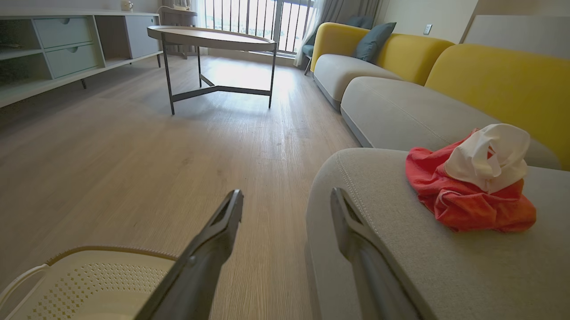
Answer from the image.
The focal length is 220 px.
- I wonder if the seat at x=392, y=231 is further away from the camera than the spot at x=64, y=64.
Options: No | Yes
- No
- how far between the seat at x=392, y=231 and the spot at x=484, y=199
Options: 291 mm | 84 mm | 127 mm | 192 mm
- 127 mm
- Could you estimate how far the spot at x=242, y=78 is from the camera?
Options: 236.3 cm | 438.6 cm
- 236.3 cm
